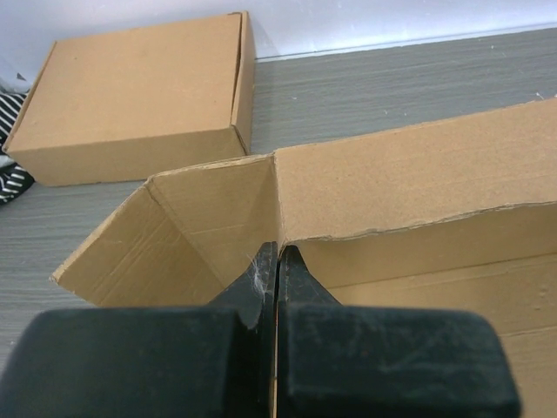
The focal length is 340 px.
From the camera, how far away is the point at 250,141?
390 mm

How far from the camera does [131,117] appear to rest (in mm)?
358

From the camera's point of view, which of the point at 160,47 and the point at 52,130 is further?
the point at 160,47

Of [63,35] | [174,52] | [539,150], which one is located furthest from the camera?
[63,35]

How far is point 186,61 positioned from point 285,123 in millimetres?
131

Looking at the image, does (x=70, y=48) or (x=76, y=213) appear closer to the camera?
(x=76, y=213)

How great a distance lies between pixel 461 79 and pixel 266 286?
1.317 ft

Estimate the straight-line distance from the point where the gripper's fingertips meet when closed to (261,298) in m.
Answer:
0.062

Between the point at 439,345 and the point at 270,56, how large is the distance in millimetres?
501

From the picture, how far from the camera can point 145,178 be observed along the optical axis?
39.1 cm

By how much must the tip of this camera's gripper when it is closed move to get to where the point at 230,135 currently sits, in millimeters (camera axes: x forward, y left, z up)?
(187, 46, 91)

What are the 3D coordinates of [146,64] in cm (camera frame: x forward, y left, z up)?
(39.3, 15.4, 16.9)

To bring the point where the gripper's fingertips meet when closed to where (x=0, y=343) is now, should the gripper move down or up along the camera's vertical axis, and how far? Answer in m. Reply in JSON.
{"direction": "down", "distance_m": 0.113}

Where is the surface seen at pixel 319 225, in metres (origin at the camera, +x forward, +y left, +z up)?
(0.129, -0.015, -0.006)

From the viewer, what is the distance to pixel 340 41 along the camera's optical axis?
1.486 ft

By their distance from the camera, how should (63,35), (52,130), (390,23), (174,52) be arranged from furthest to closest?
(63,35), (390,23), (174,52), (52,130)

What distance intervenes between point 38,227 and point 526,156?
1.489 ft

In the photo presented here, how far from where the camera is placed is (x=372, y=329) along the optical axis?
0.033m

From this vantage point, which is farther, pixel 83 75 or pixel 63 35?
pixel 63 35

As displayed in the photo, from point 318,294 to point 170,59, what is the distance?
0.384 meters

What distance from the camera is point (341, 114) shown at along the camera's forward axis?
39.3 centimetres

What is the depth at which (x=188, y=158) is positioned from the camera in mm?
363

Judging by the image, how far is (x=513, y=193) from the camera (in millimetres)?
121

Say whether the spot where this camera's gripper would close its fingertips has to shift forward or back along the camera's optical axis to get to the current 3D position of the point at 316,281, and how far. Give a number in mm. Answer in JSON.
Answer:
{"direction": "back", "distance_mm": 48}

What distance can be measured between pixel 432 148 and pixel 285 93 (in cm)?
30.9

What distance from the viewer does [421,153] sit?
0.461 feet

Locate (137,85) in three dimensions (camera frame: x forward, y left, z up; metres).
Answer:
(0.379, 0.158, 0.140)
